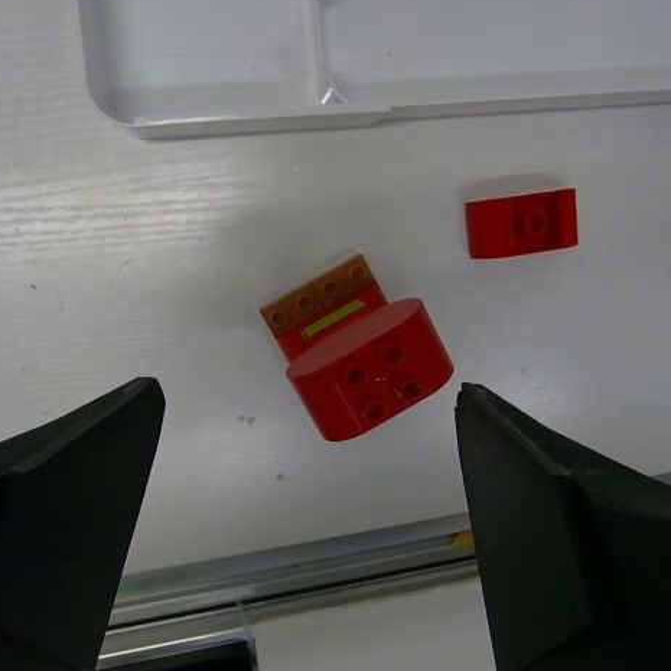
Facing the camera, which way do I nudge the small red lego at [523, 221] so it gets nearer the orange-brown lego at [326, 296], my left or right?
right
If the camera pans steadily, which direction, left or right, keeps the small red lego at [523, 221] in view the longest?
right
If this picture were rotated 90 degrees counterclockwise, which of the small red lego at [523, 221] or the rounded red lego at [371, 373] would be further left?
the small red lego
